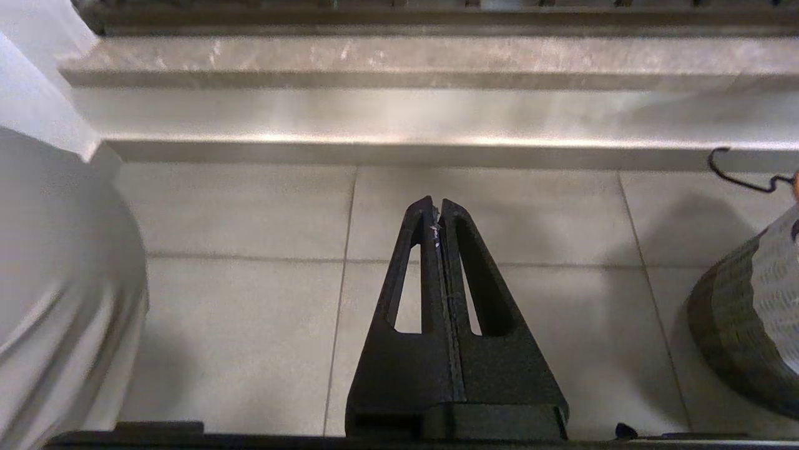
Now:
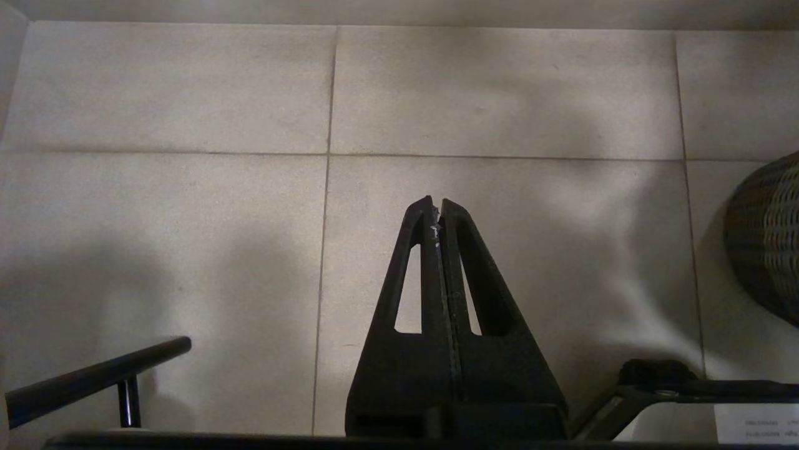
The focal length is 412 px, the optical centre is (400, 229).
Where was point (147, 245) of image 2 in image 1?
[179, 335]
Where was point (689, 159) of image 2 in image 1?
[648, 265]
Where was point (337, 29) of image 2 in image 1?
[357, 168]
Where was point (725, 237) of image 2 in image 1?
[692, 330]
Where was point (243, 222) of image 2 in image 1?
[267, 315]
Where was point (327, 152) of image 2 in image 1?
[344, 259]
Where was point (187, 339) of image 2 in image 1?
[201, 423]
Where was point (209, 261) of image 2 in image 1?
[232, 349]
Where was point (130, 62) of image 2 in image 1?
[193, 190]
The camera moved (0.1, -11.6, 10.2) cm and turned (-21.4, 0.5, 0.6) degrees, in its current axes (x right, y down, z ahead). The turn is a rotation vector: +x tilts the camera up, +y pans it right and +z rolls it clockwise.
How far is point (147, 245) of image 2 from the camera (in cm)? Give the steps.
In image 1: (179, 335)
Lens distortion: small
Corrected for the turn = (179, 335) rotated by (21.4, -0.5, -0.6) degrees = (180, 181)
Disparity in y = 181 - 245 = -64 px
Pixels from centre = 181 - 229 = -48 px
Depth = (focal length * move down - pixels from centre * move ahead) / disparity = (412 * (-11.6) - (-48) * 10.2) / (-64) = (-4779.2 - (-489.6)) / (-64) = -4289.6 / (-64) = 67.0 cm
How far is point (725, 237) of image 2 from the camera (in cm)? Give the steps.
In image 1: (692, 330)
Lens distortion: small
Corrected for the turn = (692, 330) rotated by (21.4, -0.5, -0.6) degrees = (681, 171)
Disparity in y = 171 - 237 = -66 px
Pixels from centre = 171 - 229 = -58 px
Depth = (focal length * move down - pixels from centre * move ahead) / disparity = (412 * (-11.6) - (-58) * 10.2) / (-66) = (-4779.2 - (-591.6)) / (-66) = -4187.6 / (-66) = 63.4 cm
